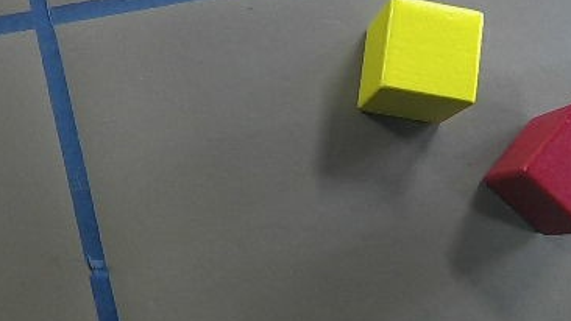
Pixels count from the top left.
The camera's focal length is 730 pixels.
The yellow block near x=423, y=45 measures 60 mm across.
